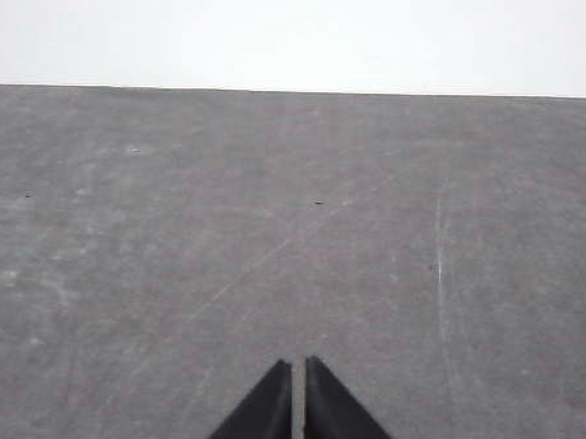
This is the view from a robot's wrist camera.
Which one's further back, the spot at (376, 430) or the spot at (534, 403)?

spot at (534, 403)

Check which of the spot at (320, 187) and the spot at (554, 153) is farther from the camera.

spot at (554, 153)

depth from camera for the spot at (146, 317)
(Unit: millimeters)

334

